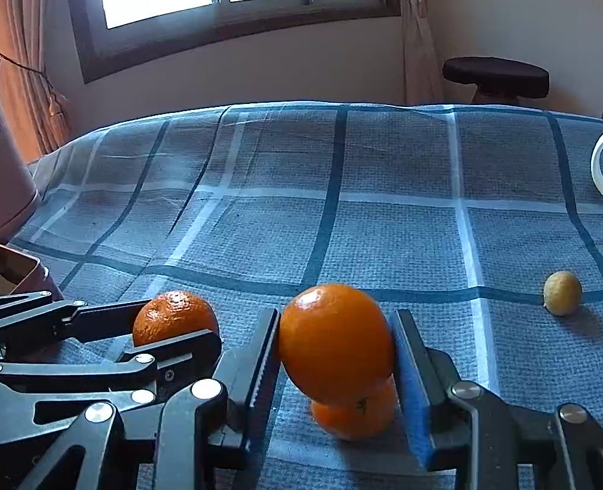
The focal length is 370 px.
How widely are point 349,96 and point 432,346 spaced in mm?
1901

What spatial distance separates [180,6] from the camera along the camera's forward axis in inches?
45.22

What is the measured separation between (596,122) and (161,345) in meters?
0.399

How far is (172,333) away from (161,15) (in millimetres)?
1322

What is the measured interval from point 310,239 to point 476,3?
235.9 centimetres

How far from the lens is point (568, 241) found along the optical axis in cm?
22.3

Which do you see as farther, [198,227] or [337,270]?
[198,227]

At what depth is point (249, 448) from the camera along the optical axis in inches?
2.70

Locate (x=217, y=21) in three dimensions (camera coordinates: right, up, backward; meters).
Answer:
(-0.352, 0.874, -1.231)

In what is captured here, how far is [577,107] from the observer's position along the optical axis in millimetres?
1649

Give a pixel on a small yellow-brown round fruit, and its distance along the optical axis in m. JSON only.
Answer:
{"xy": [562, 292], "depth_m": 0.168}

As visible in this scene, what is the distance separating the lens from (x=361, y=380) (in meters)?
0.100

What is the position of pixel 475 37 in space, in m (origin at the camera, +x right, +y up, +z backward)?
(1.093, 1.320, -1.879)

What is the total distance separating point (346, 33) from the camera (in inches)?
65.80

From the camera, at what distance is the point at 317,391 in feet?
0.341

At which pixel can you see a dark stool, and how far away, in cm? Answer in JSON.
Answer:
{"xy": [496, 76], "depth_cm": 150.2}

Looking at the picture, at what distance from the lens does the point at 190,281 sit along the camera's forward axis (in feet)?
0.806

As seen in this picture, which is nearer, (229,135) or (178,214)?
(178,214)

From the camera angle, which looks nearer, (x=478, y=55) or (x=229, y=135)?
(x=229, y=135)

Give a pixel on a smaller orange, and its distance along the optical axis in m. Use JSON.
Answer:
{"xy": [355, 416], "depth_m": 0.129}
